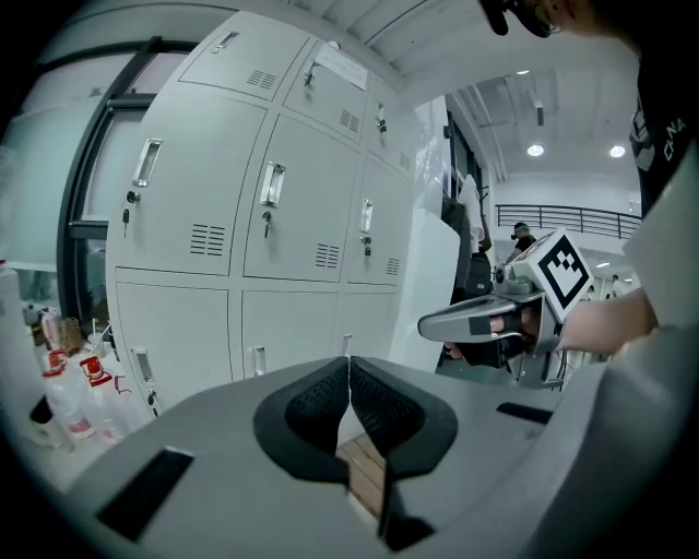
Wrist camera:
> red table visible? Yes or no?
No.
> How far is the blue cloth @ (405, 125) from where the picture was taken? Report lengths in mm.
I can't tell, because I don't see any blue cloth.
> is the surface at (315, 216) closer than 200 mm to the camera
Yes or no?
No.
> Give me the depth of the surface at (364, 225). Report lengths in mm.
Roughly 532 mm.
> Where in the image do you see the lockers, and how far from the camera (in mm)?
(296, 198), 386 mm
